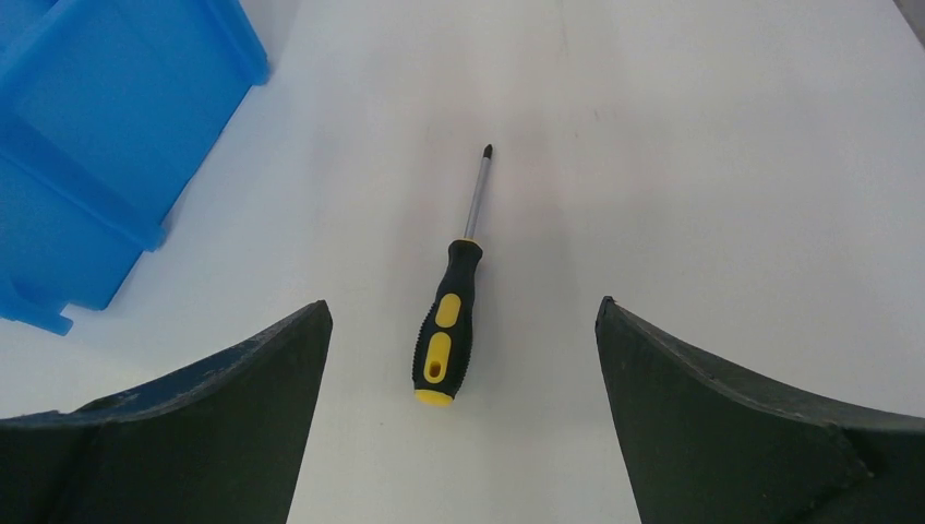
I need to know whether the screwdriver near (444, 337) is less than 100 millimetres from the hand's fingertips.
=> Yep
